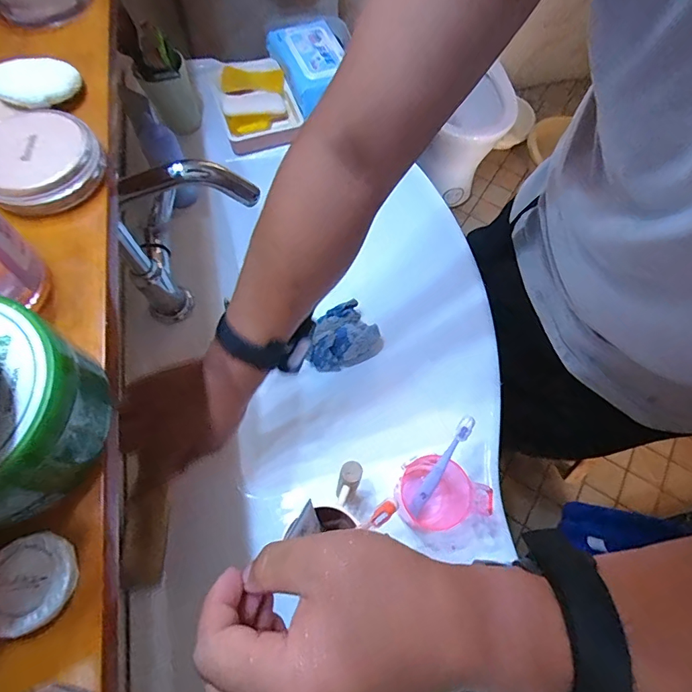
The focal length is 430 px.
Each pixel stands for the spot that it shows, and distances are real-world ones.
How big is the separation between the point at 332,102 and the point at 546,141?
1652mm

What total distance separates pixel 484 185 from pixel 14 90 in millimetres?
1670

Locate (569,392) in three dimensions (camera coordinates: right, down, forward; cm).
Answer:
(34.8, 7.2, 66.3)

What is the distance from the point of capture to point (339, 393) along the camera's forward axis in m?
0.693

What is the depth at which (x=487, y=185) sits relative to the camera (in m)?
1.732

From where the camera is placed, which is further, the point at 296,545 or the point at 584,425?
the point at 584,425

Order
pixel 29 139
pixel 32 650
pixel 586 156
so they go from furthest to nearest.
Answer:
1. pixel 586 156
2. pixel 29 139
3. pixel 32 650

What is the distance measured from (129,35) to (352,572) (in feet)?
2.344

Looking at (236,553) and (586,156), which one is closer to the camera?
(586,156)

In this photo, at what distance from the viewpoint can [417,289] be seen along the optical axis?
0.711 m

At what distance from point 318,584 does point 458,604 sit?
0.065 meters

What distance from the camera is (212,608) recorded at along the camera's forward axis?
0.725 ft

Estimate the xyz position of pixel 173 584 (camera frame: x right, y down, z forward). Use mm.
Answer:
(-183, 254, 477)

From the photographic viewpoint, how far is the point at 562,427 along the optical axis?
2.266 feet

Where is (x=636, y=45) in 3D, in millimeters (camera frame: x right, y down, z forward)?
(150, -155, 213)

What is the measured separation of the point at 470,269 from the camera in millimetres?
644

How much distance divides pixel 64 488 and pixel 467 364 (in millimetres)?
510

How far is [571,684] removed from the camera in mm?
185

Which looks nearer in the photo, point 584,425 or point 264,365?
point 264,365

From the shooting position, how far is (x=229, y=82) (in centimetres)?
74.2

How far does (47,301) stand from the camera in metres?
0.261

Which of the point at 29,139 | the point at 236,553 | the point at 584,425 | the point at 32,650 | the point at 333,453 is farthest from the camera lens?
the point at 584,425

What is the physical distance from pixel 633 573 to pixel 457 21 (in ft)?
1.027
